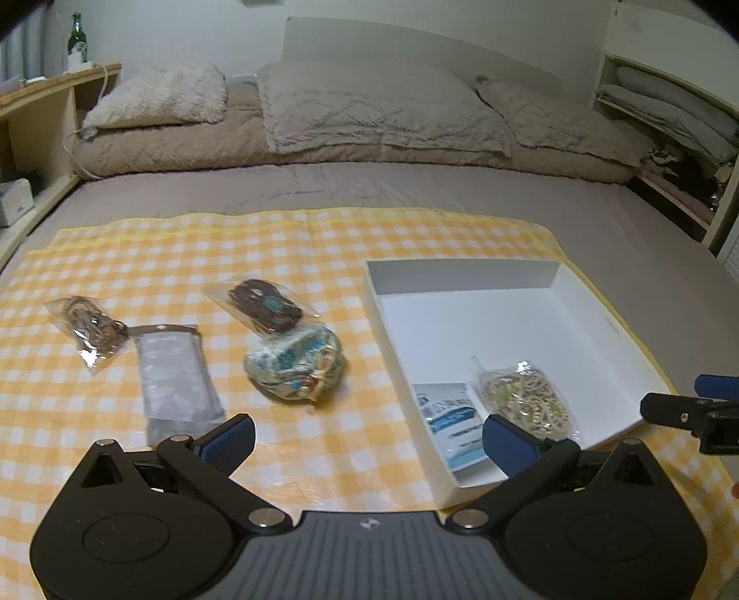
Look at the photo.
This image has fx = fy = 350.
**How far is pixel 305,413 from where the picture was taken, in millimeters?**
about 299 mm

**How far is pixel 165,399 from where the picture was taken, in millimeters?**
about 261 mm

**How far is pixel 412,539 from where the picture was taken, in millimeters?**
about 55 mm

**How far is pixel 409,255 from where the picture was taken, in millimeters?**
about 497 mm

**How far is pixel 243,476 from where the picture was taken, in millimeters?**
about 246 mm

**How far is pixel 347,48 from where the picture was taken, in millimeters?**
about 843 mm

